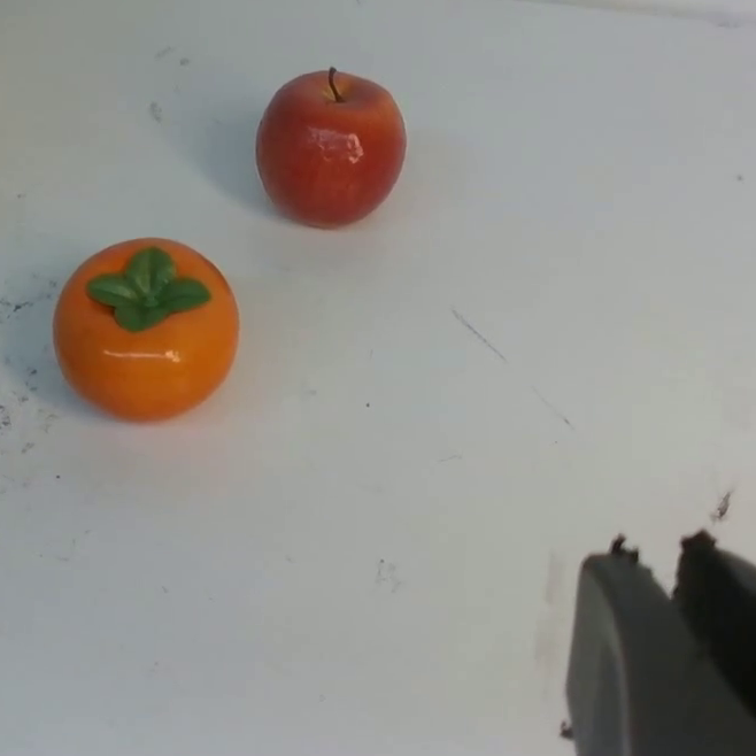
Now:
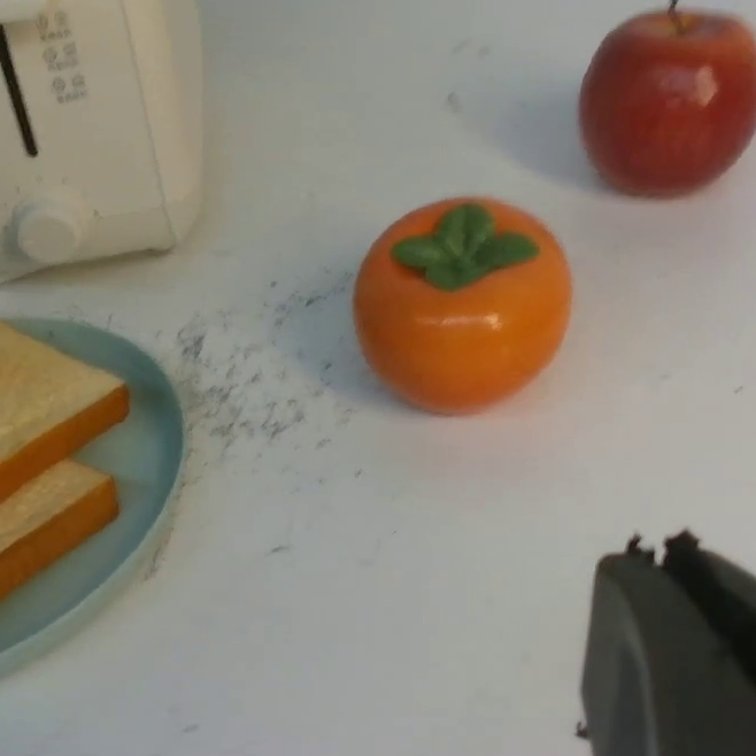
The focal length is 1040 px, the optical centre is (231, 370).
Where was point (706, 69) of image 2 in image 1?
[354, 134]
